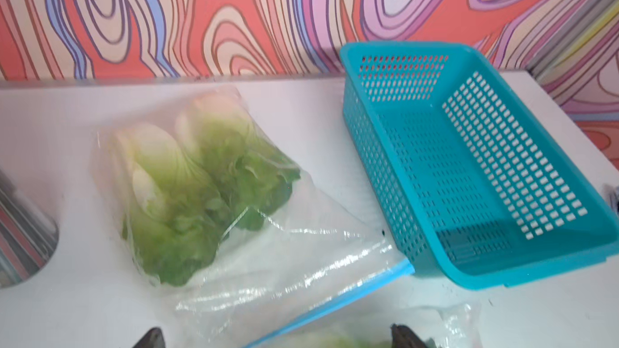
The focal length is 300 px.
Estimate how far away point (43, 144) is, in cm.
40.1
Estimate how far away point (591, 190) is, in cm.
37.2
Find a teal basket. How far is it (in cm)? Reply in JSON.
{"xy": [494, 210], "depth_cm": 46.4}
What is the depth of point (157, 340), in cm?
8.9
